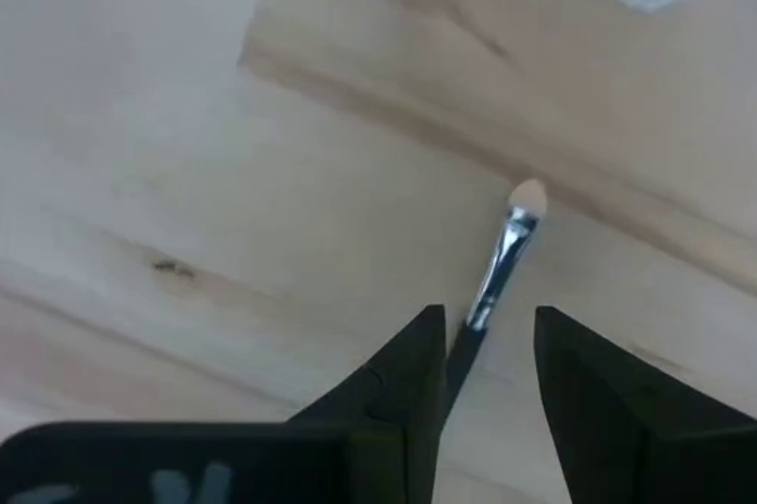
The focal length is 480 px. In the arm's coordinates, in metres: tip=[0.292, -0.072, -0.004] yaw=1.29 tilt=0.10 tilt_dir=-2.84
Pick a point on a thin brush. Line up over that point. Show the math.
Thin brush: pixel (502, 252)
Where the gripper would land: (488, 303)
Error right in the image ≈ 0.003 m
Error up in the image ≈ 0.013 m
Image right, in the arm's axes = (cos(yaw), sin(yaw)) = (cos(1.29), sin(1.29)) = (0.277, 0.961)
Image up, in the arm's axes = (-sin(yaw), cos(yaw)) = (-0.961, 0.277)
Move = error right · image right + error up · image up = 0.003 · (0.277, 0.961) + 0.013 · (-0.961, 0.277) = (-0.012, 0.006) m
Goal = tip + move = (0.292, -0.072) + (-0.012, 0.006) = (0.280, -0.066) m
Distance to move = √((-0.012)² + 0.006²) = 0.013 m
Lined up before the move (within 0.02 m)? 0.013 < 0.02, so yes
